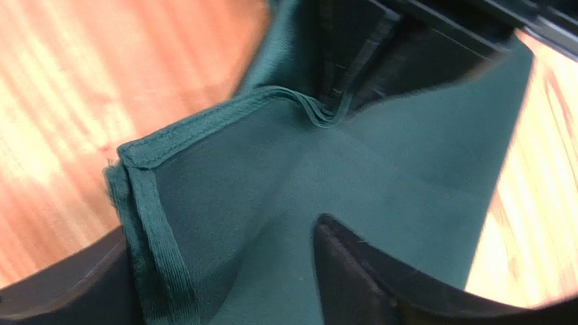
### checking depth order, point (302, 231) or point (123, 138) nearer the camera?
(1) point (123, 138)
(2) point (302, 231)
1

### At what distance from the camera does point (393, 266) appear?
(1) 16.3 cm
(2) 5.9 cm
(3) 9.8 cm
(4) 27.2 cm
3

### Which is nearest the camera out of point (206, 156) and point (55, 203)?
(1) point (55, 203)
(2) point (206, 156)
1

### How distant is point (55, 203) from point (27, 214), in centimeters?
1.0 cm.

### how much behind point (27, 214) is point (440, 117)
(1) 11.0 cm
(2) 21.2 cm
1

